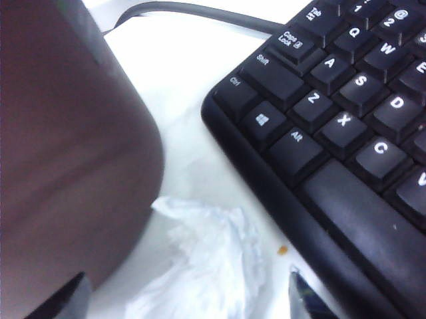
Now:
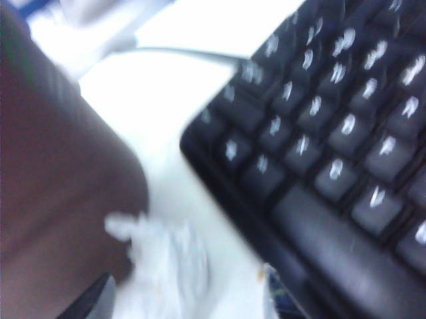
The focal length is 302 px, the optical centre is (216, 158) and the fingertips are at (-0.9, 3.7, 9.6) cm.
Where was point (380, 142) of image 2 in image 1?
out of view
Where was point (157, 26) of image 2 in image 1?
out of view
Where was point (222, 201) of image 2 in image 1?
[246, 174]
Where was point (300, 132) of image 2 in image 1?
[342, 103]
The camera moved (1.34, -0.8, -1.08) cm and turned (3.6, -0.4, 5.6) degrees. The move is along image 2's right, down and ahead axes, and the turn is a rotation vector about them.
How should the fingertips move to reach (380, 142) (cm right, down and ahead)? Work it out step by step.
In image 1: out of view, so can't triangulate
Depth ≈ 12.5 cm
Right of the camera = (x - centre x) * depth / focal length = (380 - 216) * 12.5 / 302 = 6.8 cm
Down from the camera = (y - centre y) * depth / focal length = (142 - 158) * 12.5 / 302 = -0.7 cm
From the fingertips = (right, down, depth) - fingertips = (6.8, -0.7, 12.5) - (-0.9, 3.7, 9.6) = (7.7, -4.4, 2.9) cm
Would closing now pinch that exact spot? no
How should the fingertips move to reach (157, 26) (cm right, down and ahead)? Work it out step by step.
In image 1: out of view, so can't triangulate
Depth ≈ 29.7 cm
Right of the camera = (x - centre x) * depth / focal length = (157 - 216) * 29.7 / 302 = -5.8 cm
Down from the camera = (y - centre y) * depth / focal length = (26 - 158) * 29.7 / 302 = -13.0 cm
From the fingertips = (right, down, depth) - fingertips = (-5.8, -13.0, 29.7) - (-0.9, 3.7, 9.6) = (-4.9, -16.7, 20.1) cm
Would closing now pinch that exact spot? no
